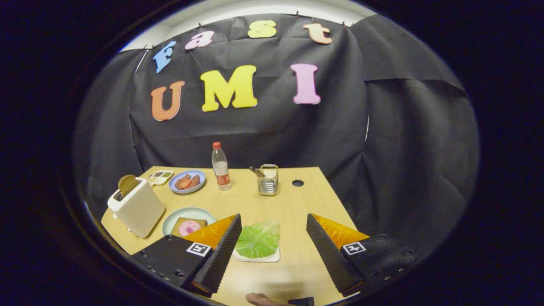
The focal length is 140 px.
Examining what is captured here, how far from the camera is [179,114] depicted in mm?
702

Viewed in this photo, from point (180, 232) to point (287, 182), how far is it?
507 mm

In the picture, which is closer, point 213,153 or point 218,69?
point 213,153

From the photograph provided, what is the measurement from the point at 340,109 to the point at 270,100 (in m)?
0.43

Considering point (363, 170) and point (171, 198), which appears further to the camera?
point (363, 170)

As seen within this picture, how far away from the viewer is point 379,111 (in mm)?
580

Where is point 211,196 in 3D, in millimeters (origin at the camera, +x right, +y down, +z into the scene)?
(-276, 200, 510)

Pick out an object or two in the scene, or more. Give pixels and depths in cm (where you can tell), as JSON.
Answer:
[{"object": "wire-mesh holder", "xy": [268, 180]}, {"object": "bench", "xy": [293, 204], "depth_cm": 47.5}, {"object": "small white tray", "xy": [272, 256], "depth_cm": 24.9}, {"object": "brown bread slice", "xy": [126, 183]}, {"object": "small compartmented dish", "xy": [161, 176], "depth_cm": 57.4}]

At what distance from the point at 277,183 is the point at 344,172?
21.77 inches

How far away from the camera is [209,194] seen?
0.53 meters

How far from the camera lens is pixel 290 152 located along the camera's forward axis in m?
0.86

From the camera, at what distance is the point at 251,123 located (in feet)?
2.56

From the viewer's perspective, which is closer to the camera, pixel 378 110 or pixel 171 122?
pixel 378 110

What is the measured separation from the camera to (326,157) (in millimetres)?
853

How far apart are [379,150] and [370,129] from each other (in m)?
0.16

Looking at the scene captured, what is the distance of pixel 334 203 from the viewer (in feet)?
1.49

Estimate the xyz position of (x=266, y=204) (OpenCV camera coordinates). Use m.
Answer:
(-0.035, 0.211, 0.483)

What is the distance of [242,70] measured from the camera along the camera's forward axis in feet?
2.11
